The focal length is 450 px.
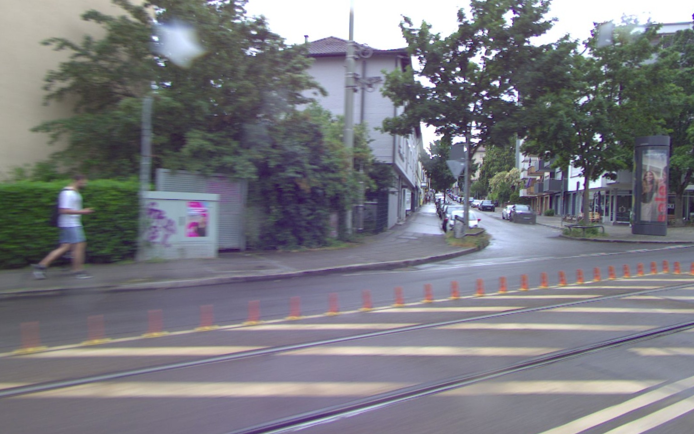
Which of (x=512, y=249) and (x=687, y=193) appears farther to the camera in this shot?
(x=687, y=193)

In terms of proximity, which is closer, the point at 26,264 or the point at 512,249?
the point at 26,264

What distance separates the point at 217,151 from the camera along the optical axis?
12.8 metres

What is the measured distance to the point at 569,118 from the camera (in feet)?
79.3

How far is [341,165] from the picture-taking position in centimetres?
1449

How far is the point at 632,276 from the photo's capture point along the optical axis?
33.9 feet

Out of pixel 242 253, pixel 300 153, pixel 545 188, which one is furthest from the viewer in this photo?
pixel 545 188

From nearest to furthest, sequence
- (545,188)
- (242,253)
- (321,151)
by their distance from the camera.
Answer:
1. (242,253)
2. (321,151)
3. (545,188)

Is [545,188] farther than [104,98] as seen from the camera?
Yes

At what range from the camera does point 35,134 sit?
12.1 m

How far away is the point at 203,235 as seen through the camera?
1092 cm

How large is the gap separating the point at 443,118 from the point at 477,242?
23.2 feet

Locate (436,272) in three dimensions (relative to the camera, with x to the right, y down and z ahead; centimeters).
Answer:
(202, 120, 1040)

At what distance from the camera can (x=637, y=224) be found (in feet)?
78.3

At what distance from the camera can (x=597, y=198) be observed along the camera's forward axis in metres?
39.8

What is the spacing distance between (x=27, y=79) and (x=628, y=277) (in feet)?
51.7

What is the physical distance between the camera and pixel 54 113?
41.2 feet

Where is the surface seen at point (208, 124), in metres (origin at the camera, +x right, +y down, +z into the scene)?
(-4.18, -2.69, 13.14)

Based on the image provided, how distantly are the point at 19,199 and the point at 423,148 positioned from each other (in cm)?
5675

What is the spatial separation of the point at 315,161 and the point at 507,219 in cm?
3039

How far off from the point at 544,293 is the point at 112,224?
28.6ft

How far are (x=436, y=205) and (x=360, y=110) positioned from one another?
40717 millimetres

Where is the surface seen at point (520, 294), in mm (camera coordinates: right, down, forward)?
(2877, 1236, 7754)
